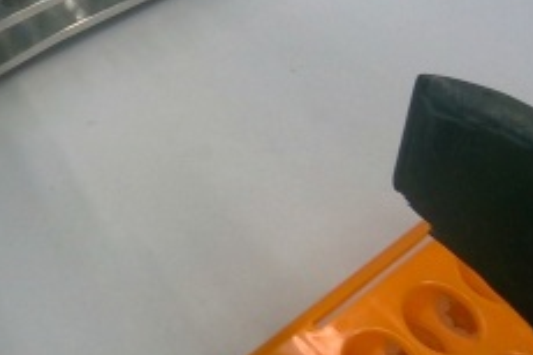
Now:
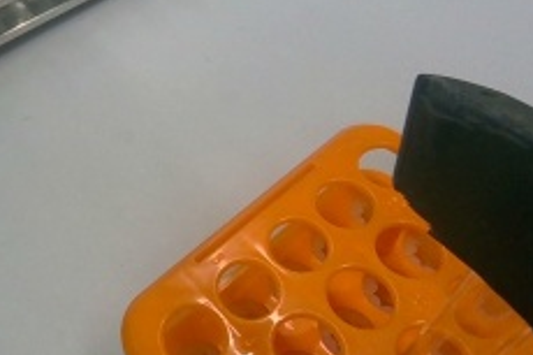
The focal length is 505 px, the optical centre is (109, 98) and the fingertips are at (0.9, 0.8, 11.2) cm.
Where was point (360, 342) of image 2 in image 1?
out of view
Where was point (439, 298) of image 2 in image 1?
out of view
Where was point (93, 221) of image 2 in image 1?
[168, 246]
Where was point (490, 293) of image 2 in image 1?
out of view
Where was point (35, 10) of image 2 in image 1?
[99, 5]
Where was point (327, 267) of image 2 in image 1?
[482, 349]
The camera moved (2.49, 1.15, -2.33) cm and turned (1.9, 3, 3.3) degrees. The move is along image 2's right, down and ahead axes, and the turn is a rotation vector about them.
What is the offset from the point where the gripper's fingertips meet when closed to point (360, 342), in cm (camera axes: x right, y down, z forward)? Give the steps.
In image 1: out of view, so can't triangulate
Estimated depth ≈ 13.8 cm
Right of the camera = (x - centre x) * depth / focal length = (360 - 109) * 13.8 / 505 = 6.9 cm
Down from the camera = (y - centre y) * depth / focal length = (342 - 98) * 13.8 / 505 = 6.7 cm
Offset = (right, down, depth) - fingertips = (6.9, 6.7, 13.8) - (0.9, 0.8, 11.2) = (6.0, 5.9, 2.6) cm
Between the fingers? no
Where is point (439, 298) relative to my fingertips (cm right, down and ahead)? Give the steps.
In image 1: out of view, so can't triangulate
Estimated depth ≈ 14.2 cm
Right of the camera = (x - centre x) * depth / focal length = (439 - 109) * 14.2 / 505 = 9.3 cm
Down from the camera = (y - centre y) * depth / focal length = (298 - 98) * 14.2 / 505 = 5.6 cm
Offset = (right, down, depth) - fingertips = (9.3, 5.6, 14.2) - (0.9, 0.8, 11.2) = (8.4, 4.8, 3.0) cm
Between the fingers? no
